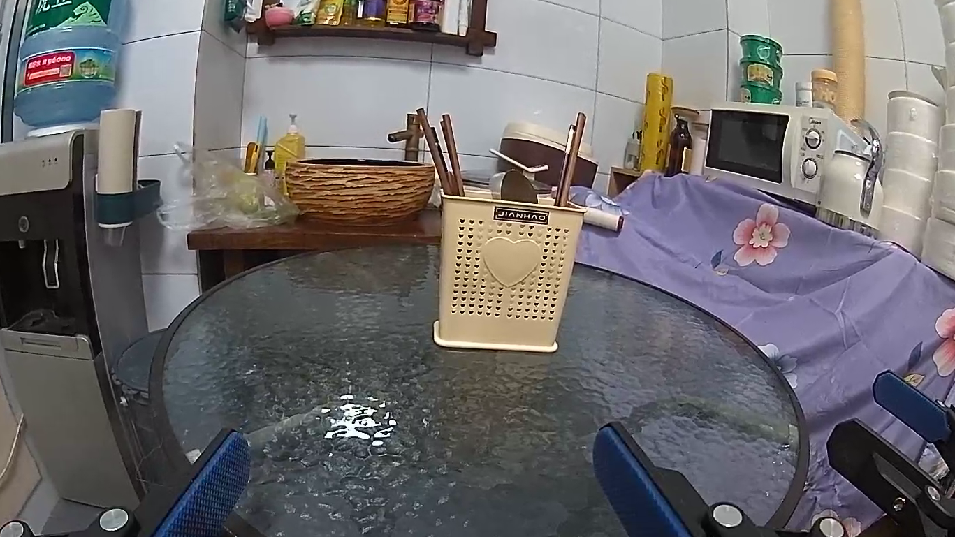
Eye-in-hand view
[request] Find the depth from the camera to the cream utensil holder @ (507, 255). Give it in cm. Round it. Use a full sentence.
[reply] In camera coordinates, the cream utensil holder @ (507, 255) has a depth of 40 cm.
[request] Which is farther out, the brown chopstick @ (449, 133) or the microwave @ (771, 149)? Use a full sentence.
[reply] In this photo, of the brown chopstick @ (449, 133) and the microwave @ (771, 149), the more distant one is the microwave.
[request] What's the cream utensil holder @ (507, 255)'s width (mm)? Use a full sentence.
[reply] The cream utensil holder @ (507, 255) is roughly 131 mm across.
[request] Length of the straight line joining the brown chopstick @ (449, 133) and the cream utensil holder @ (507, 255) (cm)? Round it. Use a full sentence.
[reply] The segment joining the brown chopstick @ (449, 133) and the cream utensil holder @ (507, 255) has a length of 15 cm.
